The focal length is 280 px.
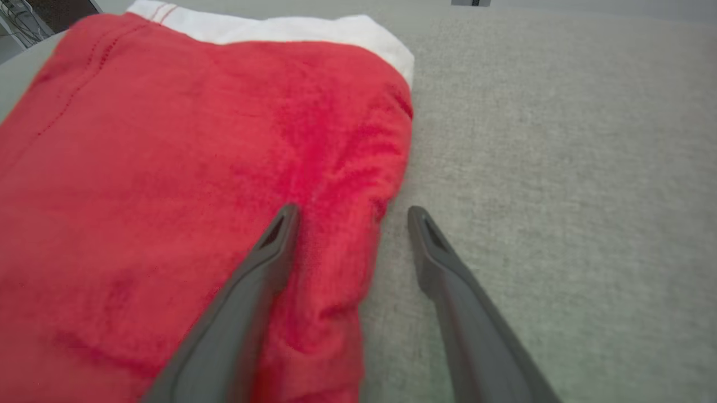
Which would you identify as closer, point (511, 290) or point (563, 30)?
point (511, 290)

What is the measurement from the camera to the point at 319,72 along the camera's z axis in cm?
11.4

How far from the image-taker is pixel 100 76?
0.362 feet

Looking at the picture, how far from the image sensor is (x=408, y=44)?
186 millimetres

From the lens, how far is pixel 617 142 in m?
0.117

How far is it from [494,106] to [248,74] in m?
0.118

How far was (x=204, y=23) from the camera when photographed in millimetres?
134

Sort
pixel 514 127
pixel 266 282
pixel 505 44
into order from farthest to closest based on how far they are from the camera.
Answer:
pixel 505 44 → pixel 514 127 → pixel 266 282

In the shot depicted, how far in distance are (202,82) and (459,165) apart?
116mm

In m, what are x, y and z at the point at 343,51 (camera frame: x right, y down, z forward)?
(-0.006, -0.064, 0.116)

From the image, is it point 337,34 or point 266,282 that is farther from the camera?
point 337,34

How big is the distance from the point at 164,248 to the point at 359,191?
0.069 meters

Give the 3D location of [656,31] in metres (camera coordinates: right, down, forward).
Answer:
(0.206, -0.117, 0.176)

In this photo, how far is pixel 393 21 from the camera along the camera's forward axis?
0.215 m

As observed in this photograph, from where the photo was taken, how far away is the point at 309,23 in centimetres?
12.9

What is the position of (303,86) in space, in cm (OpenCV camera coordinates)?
(-2.3, -4.8, 11.3)

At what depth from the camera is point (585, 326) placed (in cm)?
8.0

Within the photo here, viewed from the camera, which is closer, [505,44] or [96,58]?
[96,58]

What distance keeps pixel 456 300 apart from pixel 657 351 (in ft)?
0.210

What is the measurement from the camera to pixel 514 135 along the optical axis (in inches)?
4.90

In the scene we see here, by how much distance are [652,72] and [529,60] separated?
0.217 feet

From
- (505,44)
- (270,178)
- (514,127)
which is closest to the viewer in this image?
(270,178)

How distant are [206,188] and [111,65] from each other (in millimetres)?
74
